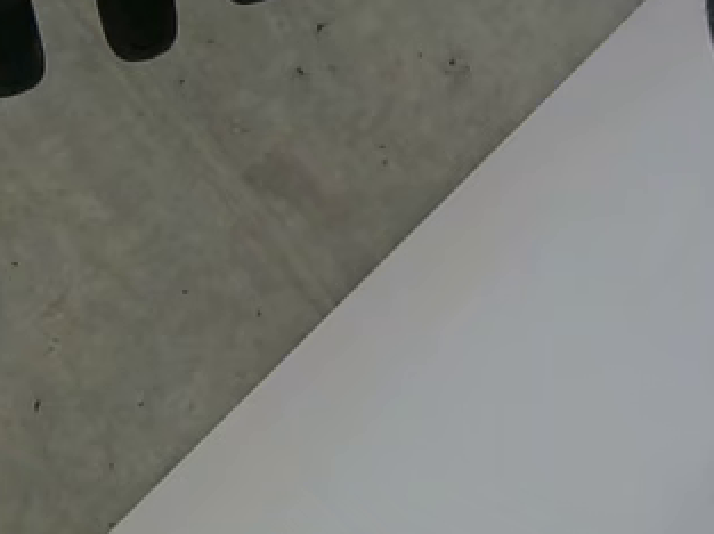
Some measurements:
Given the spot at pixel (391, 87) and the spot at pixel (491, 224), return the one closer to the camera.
Of the spot at pixel (391, 87) and the spot at pixel (491, 224), the one in front from the camera's view is the spot at pixel (491, 224).
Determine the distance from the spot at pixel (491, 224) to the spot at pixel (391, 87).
In the real scene, the spot at pixel (491, 224) and the spot at pixel (391, 87) are separated by 176 mm, point to point.
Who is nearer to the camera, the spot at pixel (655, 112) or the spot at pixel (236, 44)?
Between the spot at pixel (655, 112) and the spot at pixel (236, 44), the lens is nearest to the spot at pixel (655, 112).
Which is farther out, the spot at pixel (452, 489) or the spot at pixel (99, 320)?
Between the spot at pixel (452, 489) and the spot at pixel (99, 320), the one lying at greater depth is the spot at pixel (99, 320).
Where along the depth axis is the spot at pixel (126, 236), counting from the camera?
The estimated depth of the spot at pixel (126, 236) from the camera is 621 mm.
